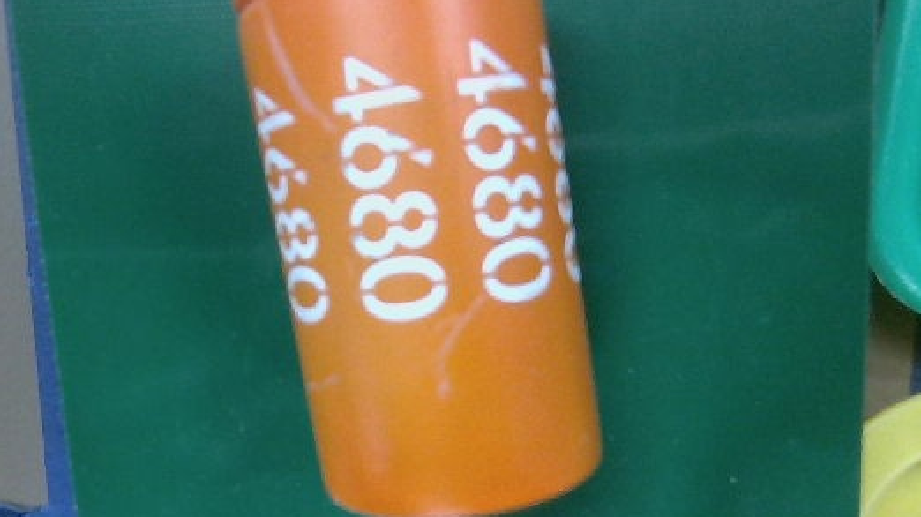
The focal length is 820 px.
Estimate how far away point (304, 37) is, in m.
0.108
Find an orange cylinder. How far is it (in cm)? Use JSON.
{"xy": [401, 80], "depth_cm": 10.6}
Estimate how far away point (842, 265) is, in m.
0.139
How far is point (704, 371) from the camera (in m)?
0.146
